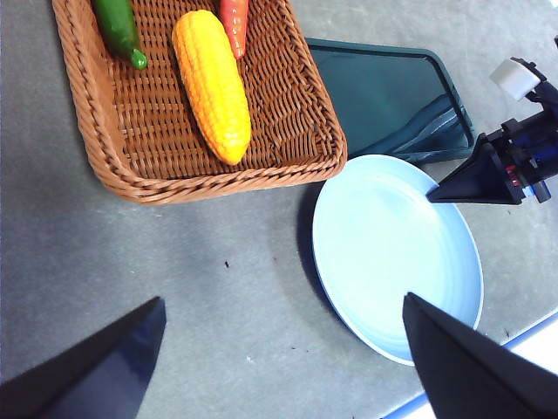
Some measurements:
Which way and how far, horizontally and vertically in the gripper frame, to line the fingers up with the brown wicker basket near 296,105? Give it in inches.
0.4 to the right, then 1.4 up

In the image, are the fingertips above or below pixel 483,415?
Above

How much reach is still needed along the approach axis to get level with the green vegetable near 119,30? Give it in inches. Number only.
9.2

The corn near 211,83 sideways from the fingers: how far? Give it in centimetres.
5.8 to the left

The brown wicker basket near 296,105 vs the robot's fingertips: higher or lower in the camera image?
Higher

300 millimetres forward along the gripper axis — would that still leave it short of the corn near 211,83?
Nope

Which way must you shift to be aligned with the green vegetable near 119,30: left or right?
left

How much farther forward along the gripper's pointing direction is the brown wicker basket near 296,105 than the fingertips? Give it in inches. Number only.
10.2

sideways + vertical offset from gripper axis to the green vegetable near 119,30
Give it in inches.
5.1 to the left, then 3.7 up

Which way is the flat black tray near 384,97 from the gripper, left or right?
right

